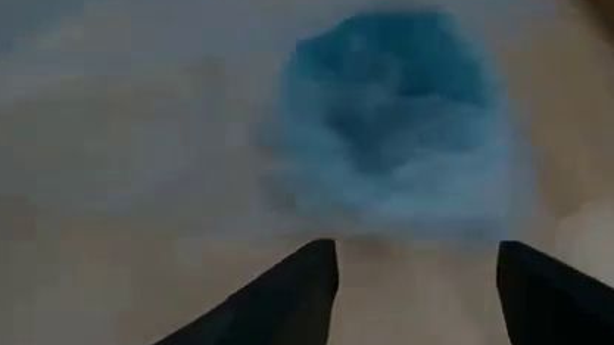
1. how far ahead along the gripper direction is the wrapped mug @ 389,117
20.6 cm
